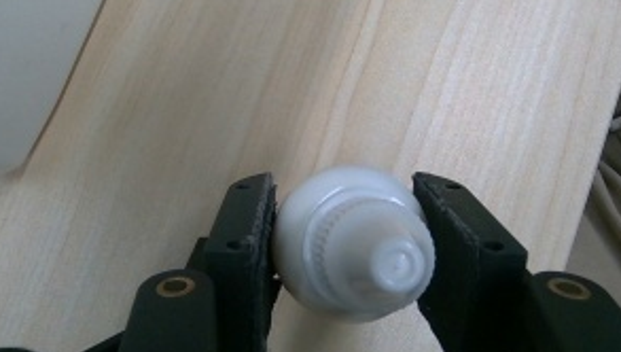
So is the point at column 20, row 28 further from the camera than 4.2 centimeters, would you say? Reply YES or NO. YES
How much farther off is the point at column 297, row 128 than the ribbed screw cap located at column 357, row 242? approximately 6.3 centimeters
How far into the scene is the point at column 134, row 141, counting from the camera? approximately 13.7 centimeters
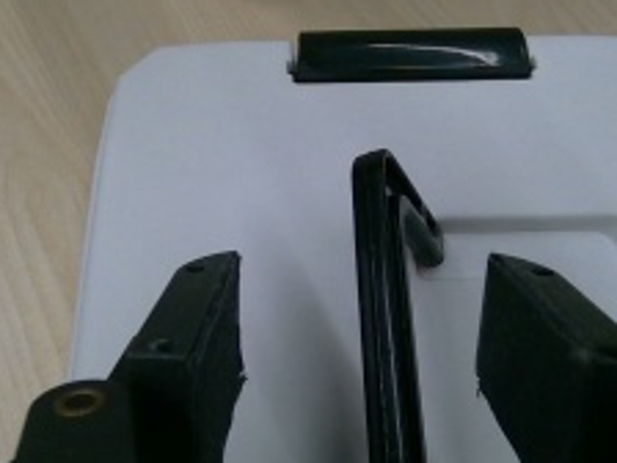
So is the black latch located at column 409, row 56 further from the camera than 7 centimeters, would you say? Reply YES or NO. YES
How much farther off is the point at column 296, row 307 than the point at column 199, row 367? approximately 7.2 centimeters
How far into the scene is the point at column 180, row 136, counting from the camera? approximately 16.5 centimeters
